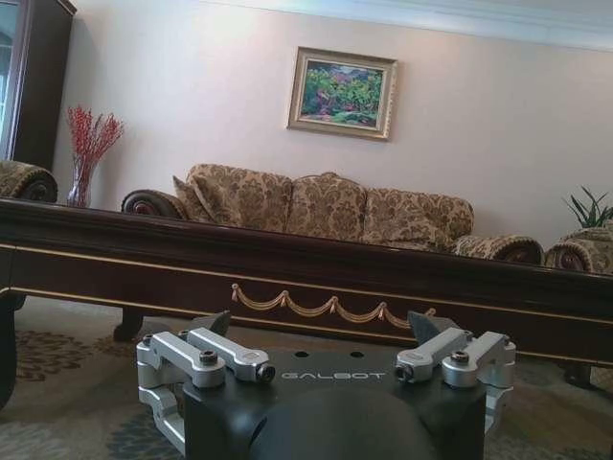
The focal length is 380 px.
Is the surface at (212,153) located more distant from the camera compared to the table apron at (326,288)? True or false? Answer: True.
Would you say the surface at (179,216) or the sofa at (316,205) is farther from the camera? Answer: sofa at (316,205)
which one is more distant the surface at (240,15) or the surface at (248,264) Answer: surface at (240,15)
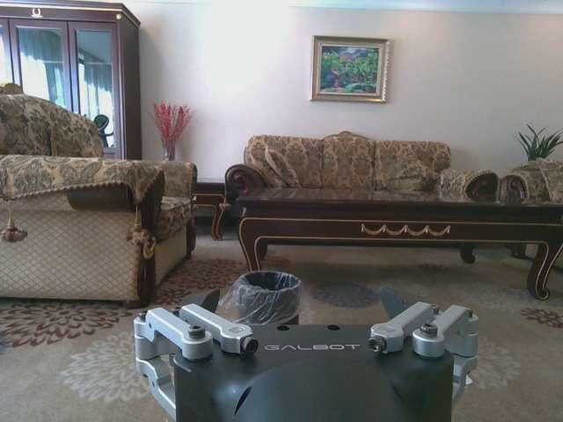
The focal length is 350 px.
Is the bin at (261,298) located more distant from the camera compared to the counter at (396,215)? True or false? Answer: False.
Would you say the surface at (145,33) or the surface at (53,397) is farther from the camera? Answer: surface at (145,33)
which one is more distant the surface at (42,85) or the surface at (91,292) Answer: surface at (42,85)
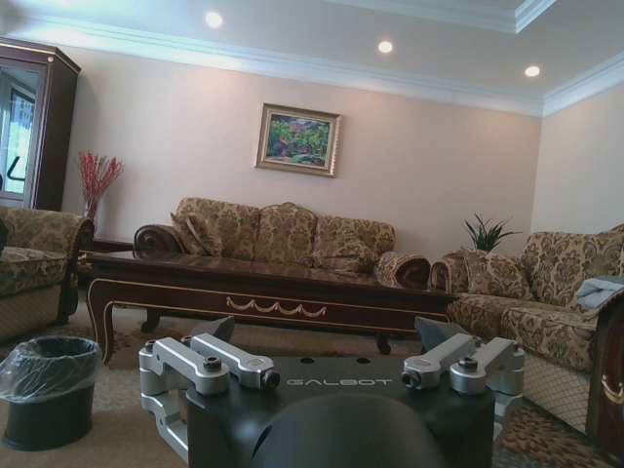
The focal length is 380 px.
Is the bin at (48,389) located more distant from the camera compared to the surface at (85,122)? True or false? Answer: False.
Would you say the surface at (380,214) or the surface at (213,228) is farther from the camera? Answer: surface at (380,214)
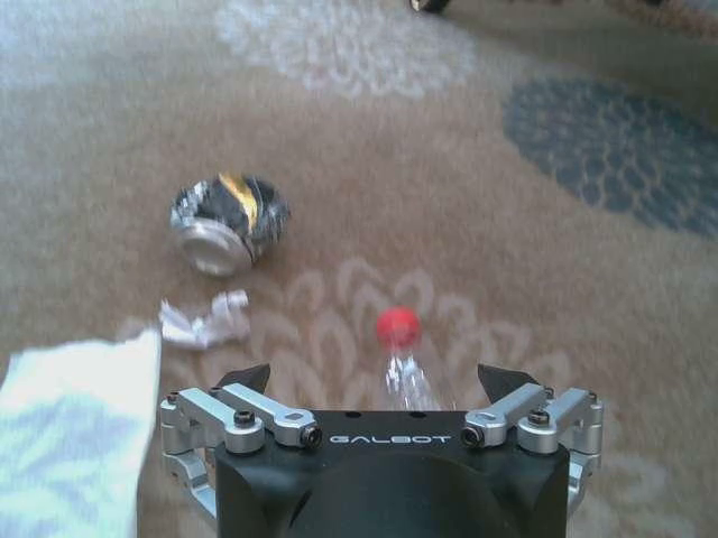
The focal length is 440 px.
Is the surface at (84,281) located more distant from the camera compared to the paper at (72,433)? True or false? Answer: True.
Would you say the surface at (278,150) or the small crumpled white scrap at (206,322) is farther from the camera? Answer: surface at (278,150)
